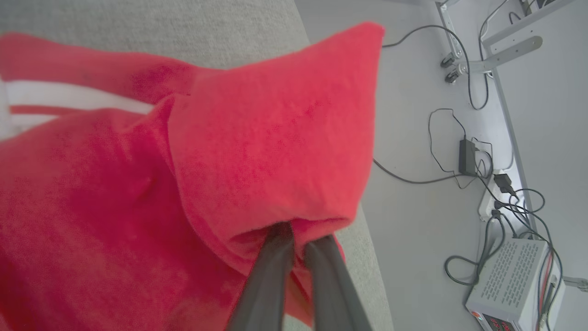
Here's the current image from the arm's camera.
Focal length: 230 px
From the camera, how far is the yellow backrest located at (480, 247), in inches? No yellow backrest in this image
At what distance from the camera does pixel (515, 134) appear, in inches? ~18.9 inches
I need to know: is pixel (522, 173) over 30 inches from the camera? Answer yes or no. No
